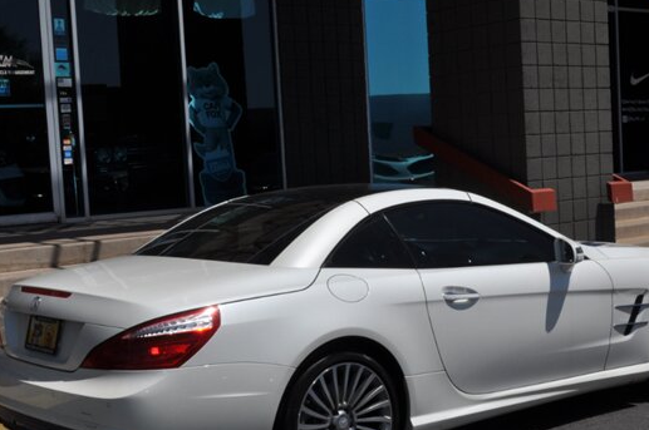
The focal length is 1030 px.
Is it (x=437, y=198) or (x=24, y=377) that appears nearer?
(x=24, y=377)

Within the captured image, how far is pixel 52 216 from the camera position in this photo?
39.4 ft

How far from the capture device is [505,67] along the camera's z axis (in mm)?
11297

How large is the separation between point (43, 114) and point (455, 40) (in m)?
4.78

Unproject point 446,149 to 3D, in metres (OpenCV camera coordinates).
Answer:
(1.43, -0.76, 12.05)

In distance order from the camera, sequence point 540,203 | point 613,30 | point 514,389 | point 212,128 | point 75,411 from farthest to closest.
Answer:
point 613,30 > point 212,128 > point 540,203 > point 514,389 > point 75,411

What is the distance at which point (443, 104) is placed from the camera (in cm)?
1224

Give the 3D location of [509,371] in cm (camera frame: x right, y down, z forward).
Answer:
(101, 86, 558)

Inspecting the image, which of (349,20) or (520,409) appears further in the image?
(349,20)

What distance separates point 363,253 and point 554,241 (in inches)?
54.6

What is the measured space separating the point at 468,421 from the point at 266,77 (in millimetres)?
9058

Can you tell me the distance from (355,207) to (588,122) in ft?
22.4

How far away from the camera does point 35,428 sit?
4.81 m

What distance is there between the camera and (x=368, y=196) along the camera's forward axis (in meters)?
5.64

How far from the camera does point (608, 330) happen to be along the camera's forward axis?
609cm

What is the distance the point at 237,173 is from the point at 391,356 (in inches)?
345

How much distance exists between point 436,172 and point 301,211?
22.8ft

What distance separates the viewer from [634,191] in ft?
43.2

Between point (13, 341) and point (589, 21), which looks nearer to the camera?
point (13, 341)

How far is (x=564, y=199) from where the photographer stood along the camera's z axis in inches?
449

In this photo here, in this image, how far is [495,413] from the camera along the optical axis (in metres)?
5.52

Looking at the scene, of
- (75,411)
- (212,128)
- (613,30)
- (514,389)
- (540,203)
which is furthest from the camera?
(613,30)

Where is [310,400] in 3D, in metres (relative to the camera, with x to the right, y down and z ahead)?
(-0.06, 0.87, 4.82)
